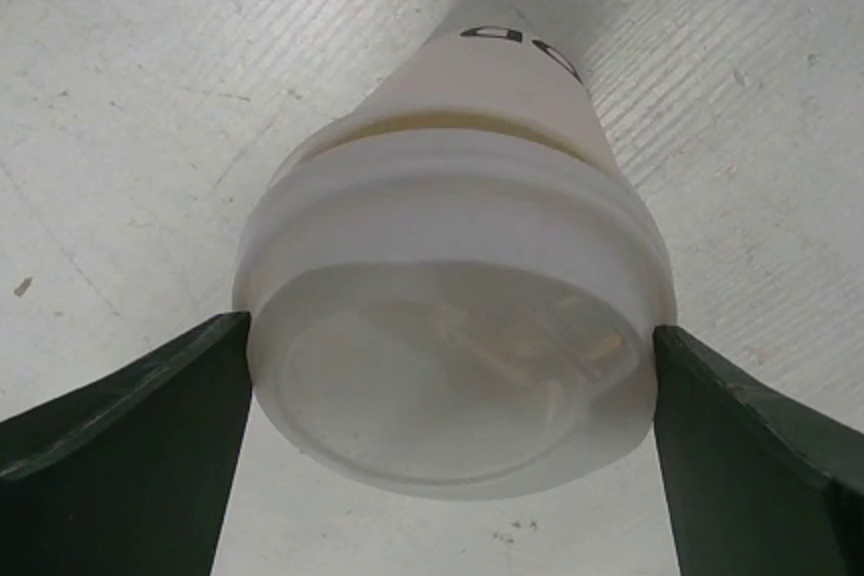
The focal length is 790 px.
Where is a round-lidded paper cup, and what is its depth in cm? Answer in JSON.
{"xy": [459, 359], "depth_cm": 14.0}
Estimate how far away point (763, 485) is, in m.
0.088
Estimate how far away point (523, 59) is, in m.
0.214
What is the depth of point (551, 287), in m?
0.125
